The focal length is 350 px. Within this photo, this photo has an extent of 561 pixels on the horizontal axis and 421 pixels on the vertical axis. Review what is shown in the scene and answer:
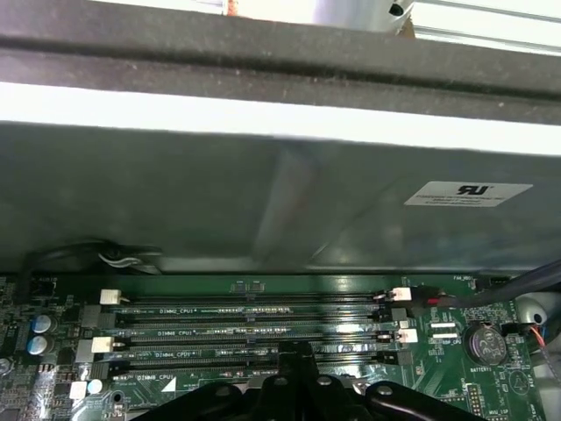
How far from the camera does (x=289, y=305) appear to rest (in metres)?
0.18

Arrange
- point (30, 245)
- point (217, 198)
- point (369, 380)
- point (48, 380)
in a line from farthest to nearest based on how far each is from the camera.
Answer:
point (369, 380)
point (48, 380)
point (30, 245)
point (217, 198)

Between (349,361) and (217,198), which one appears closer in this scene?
(217,198)

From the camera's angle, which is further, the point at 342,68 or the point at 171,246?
the point at 171,246

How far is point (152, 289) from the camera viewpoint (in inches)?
6.91

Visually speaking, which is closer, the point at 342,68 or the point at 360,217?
the point at 342,68

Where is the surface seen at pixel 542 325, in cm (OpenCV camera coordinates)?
(16.6, 7.1, 21.8)

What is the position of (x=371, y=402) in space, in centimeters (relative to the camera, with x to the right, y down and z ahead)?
(2.6, 5.4, 10.0)

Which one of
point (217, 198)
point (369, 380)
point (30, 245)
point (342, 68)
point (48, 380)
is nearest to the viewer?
point (342, 68)

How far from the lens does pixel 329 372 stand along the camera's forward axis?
0.576ft

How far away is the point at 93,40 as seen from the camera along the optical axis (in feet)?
0.14

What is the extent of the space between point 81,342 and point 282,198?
0.407 feet

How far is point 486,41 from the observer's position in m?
0.31

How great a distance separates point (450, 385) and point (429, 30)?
0.29m

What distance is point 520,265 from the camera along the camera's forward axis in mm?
192

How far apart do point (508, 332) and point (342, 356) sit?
10.0 cm

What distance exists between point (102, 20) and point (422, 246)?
0.451 feet

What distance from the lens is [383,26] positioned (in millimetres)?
256

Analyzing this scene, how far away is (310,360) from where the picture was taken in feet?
0.42

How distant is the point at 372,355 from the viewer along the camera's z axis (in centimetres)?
18.0

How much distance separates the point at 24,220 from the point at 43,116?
8.6cm

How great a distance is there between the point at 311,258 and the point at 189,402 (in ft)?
0.27

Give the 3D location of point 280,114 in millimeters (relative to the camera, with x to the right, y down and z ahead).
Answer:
(0, -13, 46)
